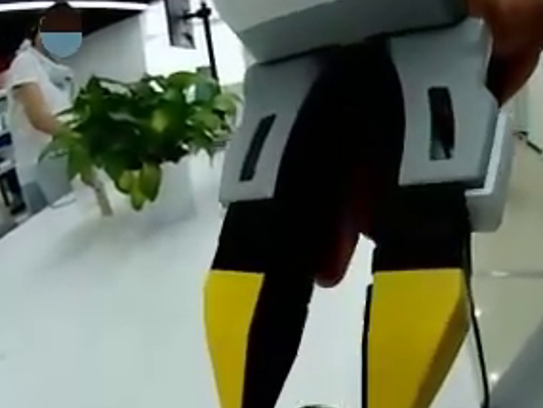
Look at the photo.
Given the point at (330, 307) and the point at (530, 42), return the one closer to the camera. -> The point at (530, 42).
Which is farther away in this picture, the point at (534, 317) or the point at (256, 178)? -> The point at (534, 317).
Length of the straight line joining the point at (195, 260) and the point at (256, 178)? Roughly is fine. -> About 52 cm.
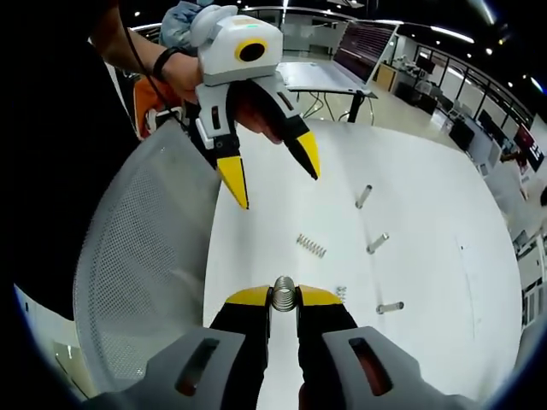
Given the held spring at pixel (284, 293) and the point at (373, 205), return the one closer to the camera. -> The held spring at pixel (284, 293).
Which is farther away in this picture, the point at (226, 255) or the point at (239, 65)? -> The point at (226, 255).
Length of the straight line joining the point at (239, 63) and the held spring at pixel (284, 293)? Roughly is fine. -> About 19 cm.
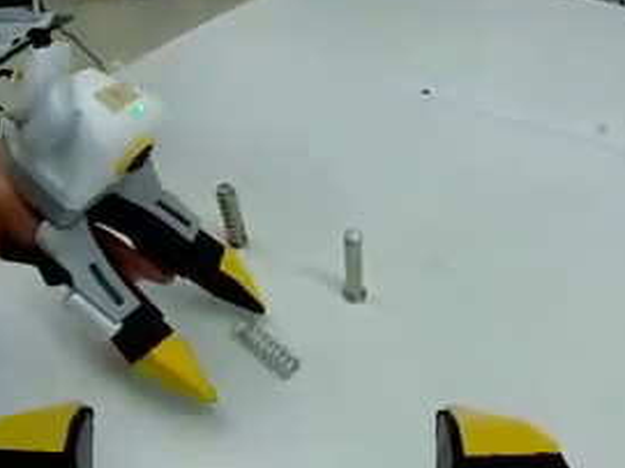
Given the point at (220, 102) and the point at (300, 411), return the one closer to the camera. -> The point at (300, 411).
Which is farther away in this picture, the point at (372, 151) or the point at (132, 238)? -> The point at (372, 151).
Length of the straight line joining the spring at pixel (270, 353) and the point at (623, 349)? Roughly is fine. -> About 24 cm.
